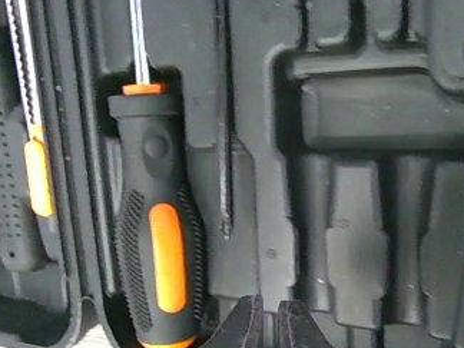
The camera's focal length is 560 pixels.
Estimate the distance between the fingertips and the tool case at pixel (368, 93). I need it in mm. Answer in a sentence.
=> The tool case at pixel (368, 93) sits 79 mm from the gripper's fingertips.
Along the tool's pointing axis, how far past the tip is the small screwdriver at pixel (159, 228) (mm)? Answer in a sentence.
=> Measured along the approach axis, the fingertips are short of the small screwdriver at pixel (159, 228) by 50 mm.
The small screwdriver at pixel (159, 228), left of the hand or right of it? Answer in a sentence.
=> The side of the gripper that the small screwdriver at pixel (159, 228) is on is the left.
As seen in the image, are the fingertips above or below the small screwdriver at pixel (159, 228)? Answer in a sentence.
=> The fingertips appear below the small screwdriver at pixel (159, 228) in the image.
